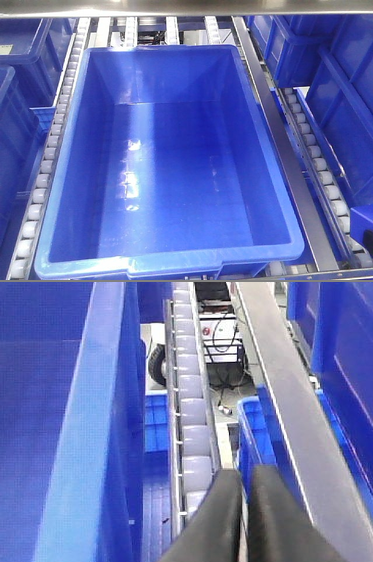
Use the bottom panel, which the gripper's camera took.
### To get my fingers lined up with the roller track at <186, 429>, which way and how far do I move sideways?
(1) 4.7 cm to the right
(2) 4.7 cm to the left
2

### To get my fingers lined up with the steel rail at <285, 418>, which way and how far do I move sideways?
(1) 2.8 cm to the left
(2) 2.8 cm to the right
2

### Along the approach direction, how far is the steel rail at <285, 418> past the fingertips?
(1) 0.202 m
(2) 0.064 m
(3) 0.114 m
1

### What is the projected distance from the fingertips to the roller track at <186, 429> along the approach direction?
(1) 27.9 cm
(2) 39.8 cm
1

